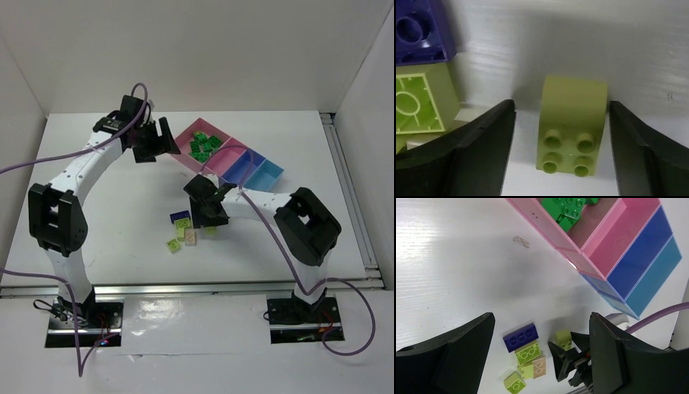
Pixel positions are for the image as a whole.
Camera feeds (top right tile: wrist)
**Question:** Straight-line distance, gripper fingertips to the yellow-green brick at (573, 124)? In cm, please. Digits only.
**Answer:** 2.0

